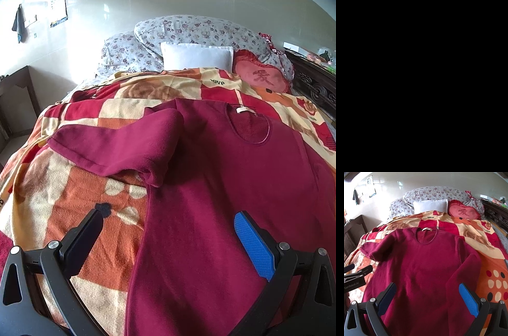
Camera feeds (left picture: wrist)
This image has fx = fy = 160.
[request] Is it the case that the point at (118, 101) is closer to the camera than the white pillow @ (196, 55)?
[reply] yes
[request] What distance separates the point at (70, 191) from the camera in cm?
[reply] 23.2 centimeters
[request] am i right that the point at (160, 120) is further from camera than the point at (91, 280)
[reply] yes
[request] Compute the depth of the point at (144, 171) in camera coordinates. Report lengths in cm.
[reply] 18.5 centimeters
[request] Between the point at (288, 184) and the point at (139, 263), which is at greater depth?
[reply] the point at (288, 184)
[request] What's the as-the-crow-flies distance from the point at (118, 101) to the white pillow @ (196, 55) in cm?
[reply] 58.8 centimeters
